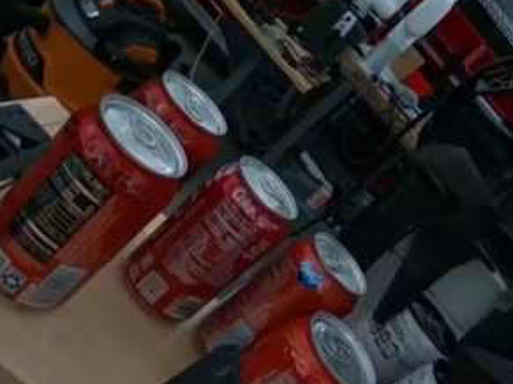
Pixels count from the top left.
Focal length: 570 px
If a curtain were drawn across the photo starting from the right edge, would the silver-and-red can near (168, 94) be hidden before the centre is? no
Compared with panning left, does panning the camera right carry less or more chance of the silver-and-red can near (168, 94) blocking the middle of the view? less
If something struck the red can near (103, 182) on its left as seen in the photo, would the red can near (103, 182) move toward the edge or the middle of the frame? the middle
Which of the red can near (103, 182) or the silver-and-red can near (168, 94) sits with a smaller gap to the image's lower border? the red can
